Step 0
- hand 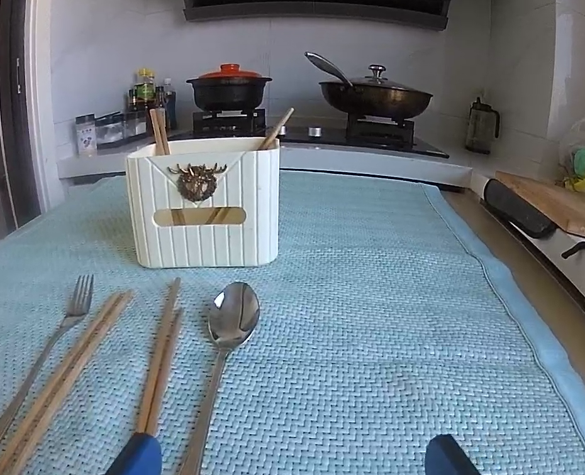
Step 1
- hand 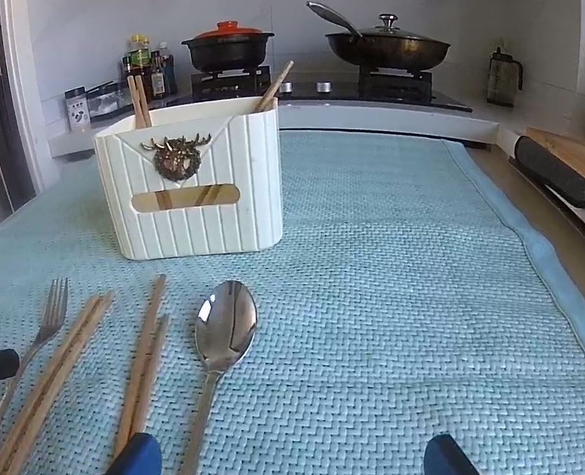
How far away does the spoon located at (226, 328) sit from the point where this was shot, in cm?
23.0 centimeters or so.

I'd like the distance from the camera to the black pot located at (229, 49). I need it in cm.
Around 91.3 centimeters.

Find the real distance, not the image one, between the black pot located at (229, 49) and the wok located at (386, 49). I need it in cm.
That's roughly 38.5 centimeters.

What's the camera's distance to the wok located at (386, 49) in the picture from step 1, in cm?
That's 81.5 centimeters.

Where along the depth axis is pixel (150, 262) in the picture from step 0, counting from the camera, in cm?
I'd say 39.9 centimeters.

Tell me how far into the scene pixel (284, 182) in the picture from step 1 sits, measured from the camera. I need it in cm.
About 50.0 centimeters from the camera.

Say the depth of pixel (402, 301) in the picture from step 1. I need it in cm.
It's roughly 27.5 centimeters from the lens.

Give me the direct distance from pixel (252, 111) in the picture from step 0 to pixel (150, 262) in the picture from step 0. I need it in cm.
It comes to 80.7 centimeters.

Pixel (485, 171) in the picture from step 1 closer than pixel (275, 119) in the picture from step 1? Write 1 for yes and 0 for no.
0

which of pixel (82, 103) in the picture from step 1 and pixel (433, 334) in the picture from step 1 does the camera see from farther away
Looks like pixel (82, 103) in the picture from step 1.

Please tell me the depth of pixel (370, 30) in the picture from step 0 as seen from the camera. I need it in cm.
Somewhere near 121.0 centimeters.

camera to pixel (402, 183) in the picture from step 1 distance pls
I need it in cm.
It's 50.1 centimeters away.

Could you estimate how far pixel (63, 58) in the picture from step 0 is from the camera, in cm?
Its depth is about 83.6 centimeters.

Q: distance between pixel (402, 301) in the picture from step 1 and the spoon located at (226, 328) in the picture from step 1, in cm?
I'd say 13.1 centimeters.

